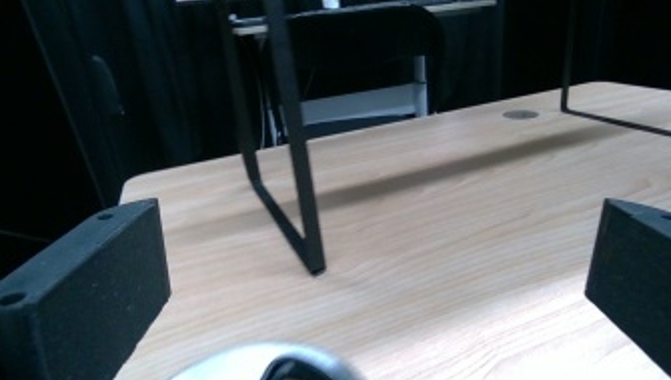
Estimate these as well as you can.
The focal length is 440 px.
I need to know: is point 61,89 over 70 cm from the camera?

yes

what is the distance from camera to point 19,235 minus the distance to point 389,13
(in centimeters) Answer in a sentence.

Point 19,235 is 33.2 cm farther back.

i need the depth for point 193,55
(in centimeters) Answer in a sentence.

I'd estimate 195.5 cm.

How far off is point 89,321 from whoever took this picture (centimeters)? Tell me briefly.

Around 6.7 cm.

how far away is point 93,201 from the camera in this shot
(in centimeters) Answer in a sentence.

I'd estimate 128.9 cm.

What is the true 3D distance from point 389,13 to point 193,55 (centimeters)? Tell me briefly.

132.0 cm

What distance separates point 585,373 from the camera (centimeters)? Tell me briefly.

About 23.3 cm from the camera.

